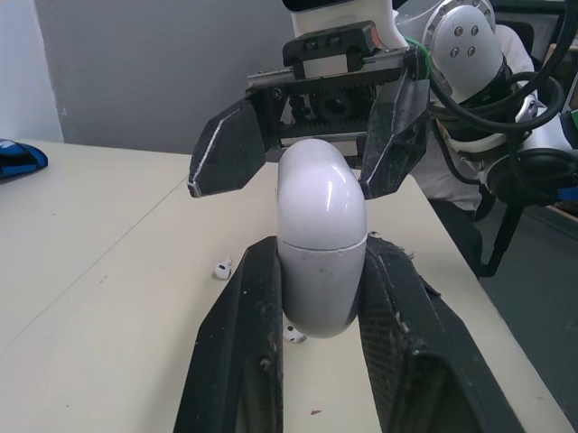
The real-world width of the case @ column 321, row 239 is close to 2 cm.
Tip to tip, the case @ column 321, row 239 measures about 5 cm.
